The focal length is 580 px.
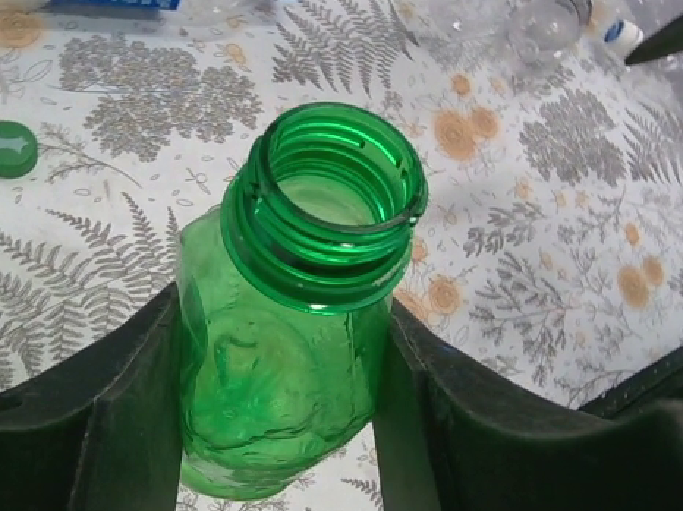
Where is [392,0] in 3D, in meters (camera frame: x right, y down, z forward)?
(0.044, -0.221, 0.494)

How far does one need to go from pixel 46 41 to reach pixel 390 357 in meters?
0.321

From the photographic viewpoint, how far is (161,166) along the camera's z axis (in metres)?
0.342

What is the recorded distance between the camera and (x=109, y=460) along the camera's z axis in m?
0.073

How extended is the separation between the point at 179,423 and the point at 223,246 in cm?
4.3

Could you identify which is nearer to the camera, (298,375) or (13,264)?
(298,375)

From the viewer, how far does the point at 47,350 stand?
28.2cm

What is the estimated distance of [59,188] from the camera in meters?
0.307

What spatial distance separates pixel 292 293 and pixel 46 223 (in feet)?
0.836

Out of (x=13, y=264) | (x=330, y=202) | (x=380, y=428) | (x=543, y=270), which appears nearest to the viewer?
(x=330, y=202)

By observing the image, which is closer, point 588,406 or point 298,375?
point 298,375

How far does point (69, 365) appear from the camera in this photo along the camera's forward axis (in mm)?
89

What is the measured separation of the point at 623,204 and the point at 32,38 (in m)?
0.527

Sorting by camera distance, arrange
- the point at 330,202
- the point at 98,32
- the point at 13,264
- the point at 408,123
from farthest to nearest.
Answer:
the point at 408,123 > the point at 98,32 > the point at 13,264 > the point at 330,202

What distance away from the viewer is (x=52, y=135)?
1.025 feet

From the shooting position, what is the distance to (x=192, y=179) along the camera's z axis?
1.150ft

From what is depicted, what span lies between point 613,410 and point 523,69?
0.315 metres

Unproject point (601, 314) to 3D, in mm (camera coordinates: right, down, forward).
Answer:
(220, 49, 510)

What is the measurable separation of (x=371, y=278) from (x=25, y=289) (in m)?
0.253

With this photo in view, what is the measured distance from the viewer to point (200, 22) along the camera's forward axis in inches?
15.17

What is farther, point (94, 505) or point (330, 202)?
point (330, 202)

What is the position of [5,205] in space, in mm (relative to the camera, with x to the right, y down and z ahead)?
(-179, -26, 290)

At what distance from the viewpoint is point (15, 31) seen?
0.317 metres
